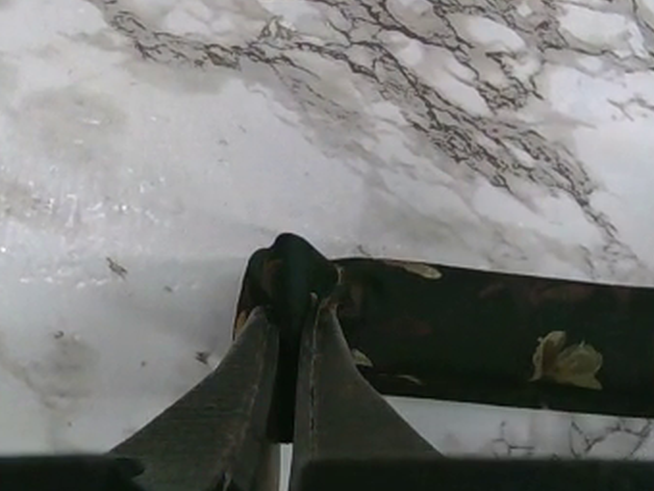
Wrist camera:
nearer of the surface at (276, 274) and the surface at (462, 114):
the surface at (276, 274)
viewer distance to the surface at (10, 12):
20cm
estimated depth of the surface at (272, 68):
22cm
the surface at (18, 307)-the surface at (495, 239) closer to camera:
the surface at (18, 307)
the surface at (535, 382) distance to camera:
22cm
